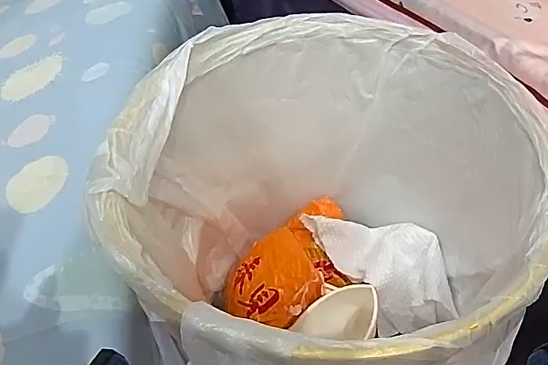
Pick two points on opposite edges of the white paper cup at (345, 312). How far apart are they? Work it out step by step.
True size ≈ 4.5 cm
Endpoints: (305, 312), (377, 312)
Size in pixels = 377 − 305 = 72 px
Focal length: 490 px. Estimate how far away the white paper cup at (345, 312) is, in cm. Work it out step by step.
Depth = focal length × true size ÷ size in pixels = 490 × 4.5 ÷ 72 = 30.6 cm
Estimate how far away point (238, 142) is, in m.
0.356
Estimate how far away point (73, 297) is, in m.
0.209
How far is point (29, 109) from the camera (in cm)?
31.4
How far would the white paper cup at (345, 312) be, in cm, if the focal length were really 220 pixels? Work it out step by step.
Depth = focal length × true size ÷ size in pixels = 220 × 4.5 ÷ 72 = 13.8 cm
